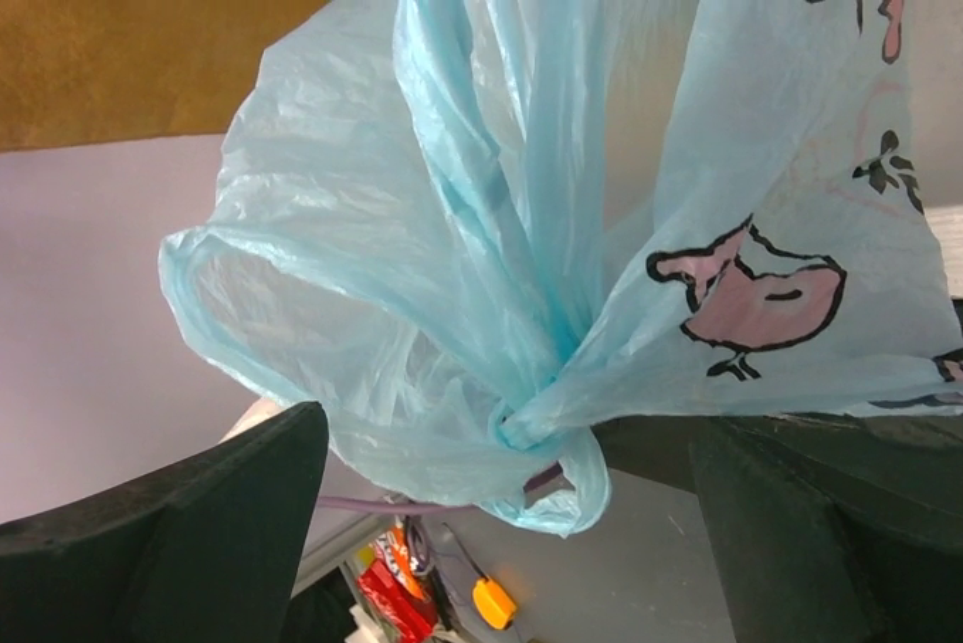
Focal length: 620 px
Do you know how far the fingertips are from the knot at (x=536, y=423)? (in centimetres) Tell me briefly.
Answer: Measured at the fingertips, my distance to the knot at (x=536, y=423) is 0.7 centimetres.
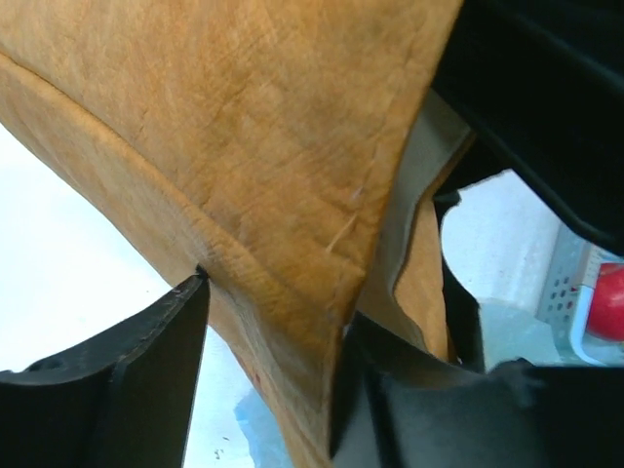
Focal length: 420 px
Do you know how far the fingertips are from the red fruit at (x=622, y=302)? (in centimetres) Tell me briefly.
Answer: Measured at the fingertips, my distance to the red fruit at (x=622, y=302) is 41.4 centimetres.
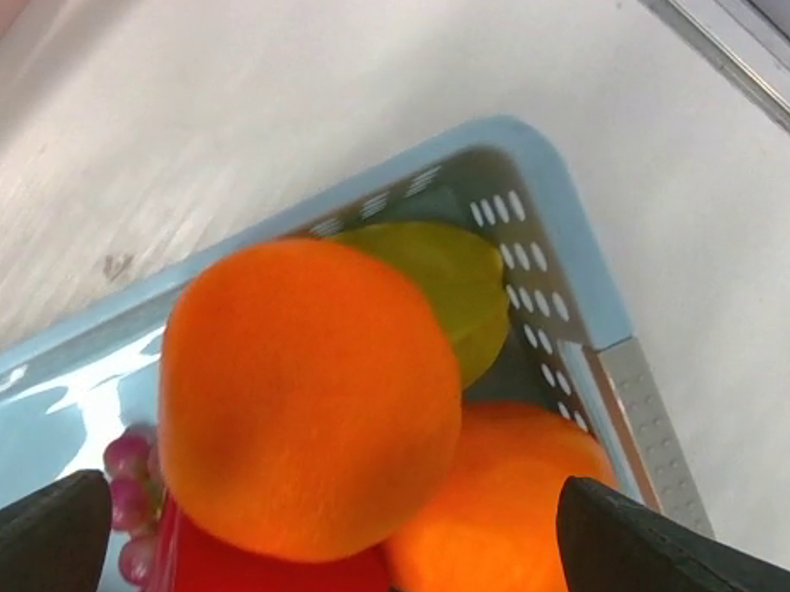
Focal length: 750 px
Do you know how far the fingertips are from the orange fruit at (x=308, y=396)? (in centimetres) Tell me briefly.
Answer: Measured at the fingertips, my distance to the orange fruit at (x=308, y=396) is 1.9 centimetres.
